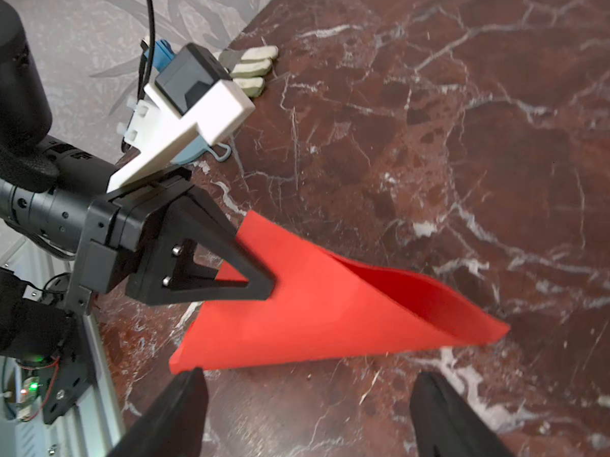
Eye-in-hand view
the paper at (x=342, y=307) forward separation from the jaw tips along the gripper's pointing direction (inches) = 3.7
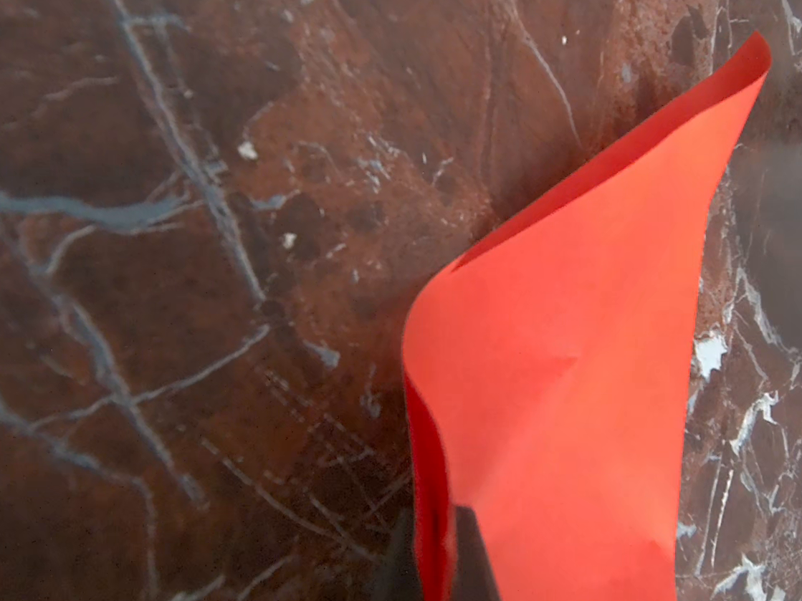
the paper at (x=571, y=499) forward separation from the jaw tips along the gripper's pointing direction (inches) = 0.8
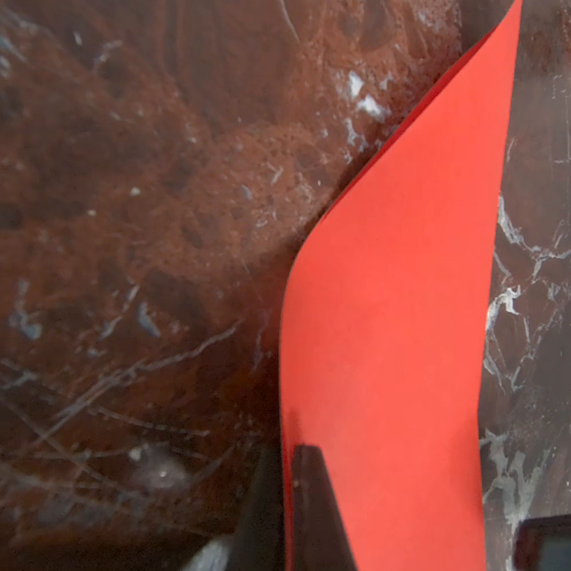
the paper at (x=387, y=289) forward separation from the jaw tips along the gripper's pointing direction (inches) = 1.4
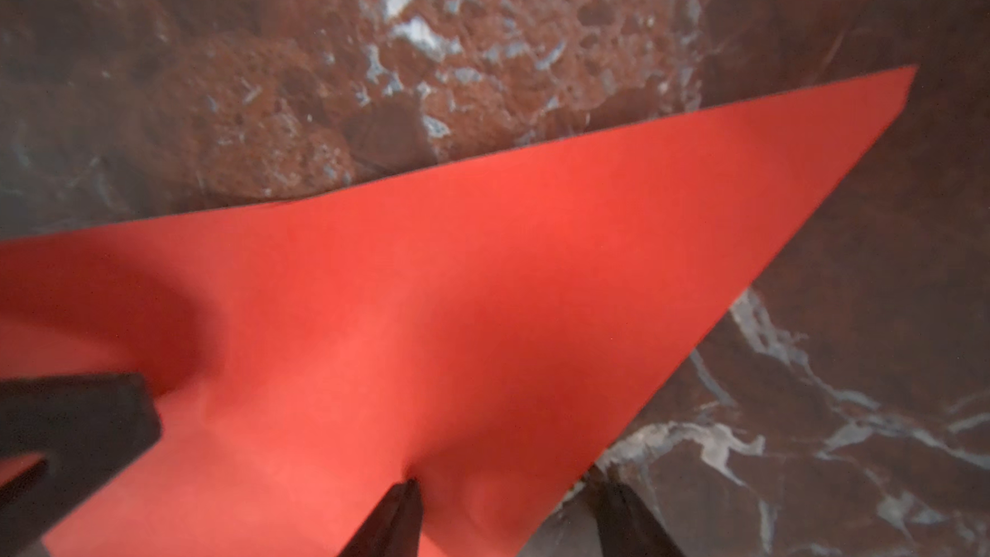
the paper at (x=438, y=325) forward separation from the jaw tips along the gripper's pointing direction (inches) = 0.4
